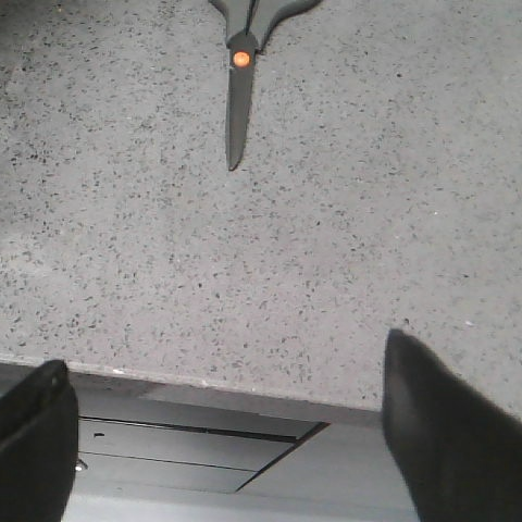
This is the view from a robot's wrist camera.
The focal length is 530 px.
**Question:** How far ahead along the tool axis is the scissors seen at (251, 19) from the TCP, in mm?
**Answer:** 284 mm

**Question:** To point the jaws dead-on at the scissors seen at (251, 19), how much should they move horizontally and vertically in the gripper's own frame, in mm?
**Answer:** right 14 mm, up 88 mm

